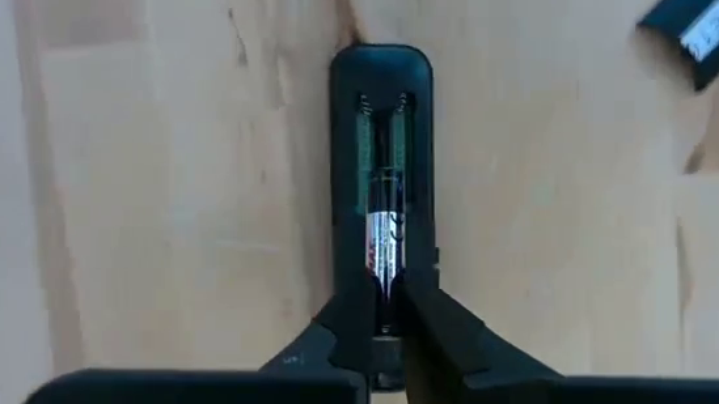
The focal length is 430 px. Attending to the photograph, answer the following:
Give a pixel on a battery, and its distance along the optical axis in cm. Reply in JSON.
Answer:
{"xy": [383, 247], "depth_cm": 10.3}

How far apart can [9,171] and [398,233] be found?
162mm

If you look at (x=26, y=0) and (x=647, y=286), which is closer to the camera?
(x=26, y=0)

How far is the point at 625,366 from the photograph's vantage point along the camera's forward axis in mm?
190

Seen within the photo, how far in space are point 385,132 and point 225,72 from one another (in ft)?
0.229

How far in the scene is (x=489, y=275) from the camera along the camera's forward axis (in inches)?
7.22

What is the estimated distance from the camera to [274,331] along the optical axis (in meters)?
0.177

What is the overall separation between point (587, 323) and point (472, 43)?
13.1 cm

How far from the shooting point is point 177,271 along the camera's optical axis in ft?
0.565

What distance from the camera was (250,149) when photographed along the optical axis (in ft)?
0.565

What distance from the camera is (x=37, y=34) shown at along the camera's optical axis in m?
0.162

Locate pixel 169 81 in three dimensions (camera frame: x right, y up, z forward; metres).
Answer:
(-0.076, 0.048, 0.168)

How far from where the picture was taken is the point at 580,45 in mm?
182

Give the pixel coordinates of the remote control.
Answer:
[381,171]

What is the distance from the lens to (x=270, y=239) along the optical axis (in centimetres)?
17.5

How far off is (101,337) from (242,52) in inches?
5.20

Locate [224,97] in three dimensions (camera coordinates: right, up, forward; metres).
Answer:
(-0.055, 0.042, 0.170)

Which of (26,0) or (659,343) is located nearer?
(26,0)
